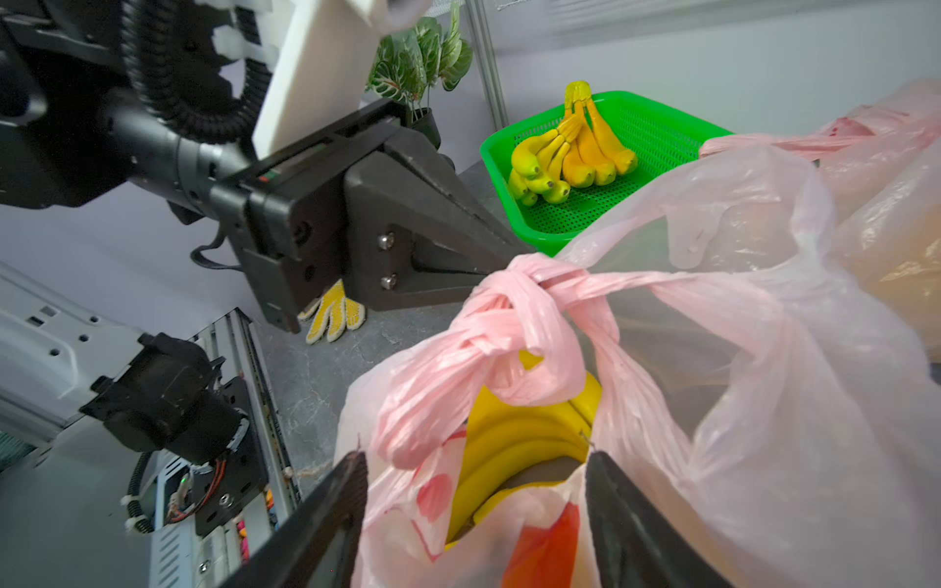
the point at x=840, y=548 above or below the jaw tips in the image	below
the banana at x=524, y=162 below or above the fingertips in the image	above
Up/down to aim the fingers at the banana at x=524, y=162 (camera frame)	up
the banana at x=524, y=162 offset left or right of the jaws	7.0 cm to the right
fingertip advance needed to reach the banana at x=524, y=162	43.7 cm
